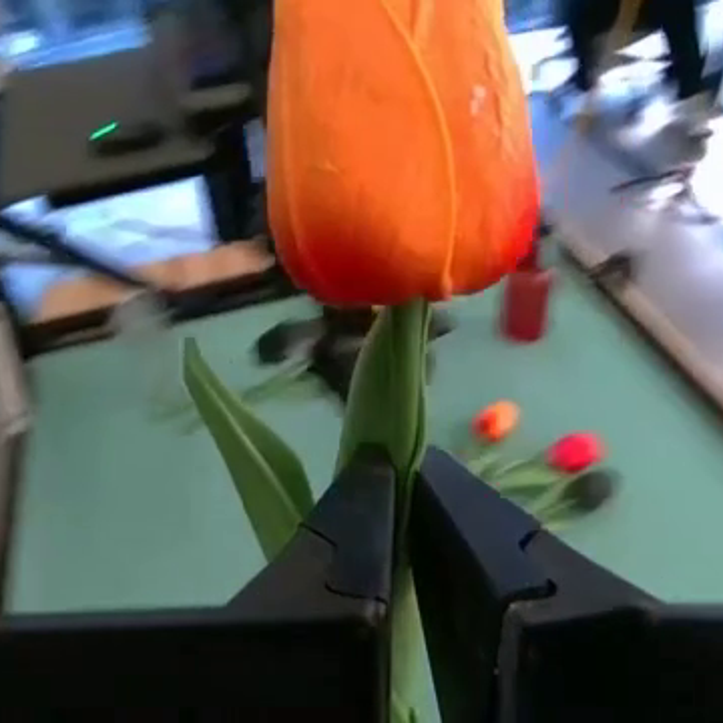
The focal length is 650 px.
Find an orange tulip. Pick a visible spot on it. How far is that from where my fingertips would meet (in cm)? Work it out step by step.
Where the fingertips would meet: pixel (415, 473), depth ≈ 10.9 cm
Orange tulip: pixel (404, 193), depth ≈ 8.6 cm
Ahead = object depth − fingertip depth = 8.6 − 10.9 = -2.3 cm
Right of the fingertips ≈ -0.4 cm
Down from the fingertips ≈ -4.1 cm
Total distance = √(ahead² + right² + down²) = √((-2.3)² + (-0.4)² + (-4.1)²) = 4.7 cm
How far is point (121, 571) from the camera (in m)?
0.615
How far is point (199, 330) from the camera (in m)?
0.841
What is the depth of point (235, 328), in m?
0.842
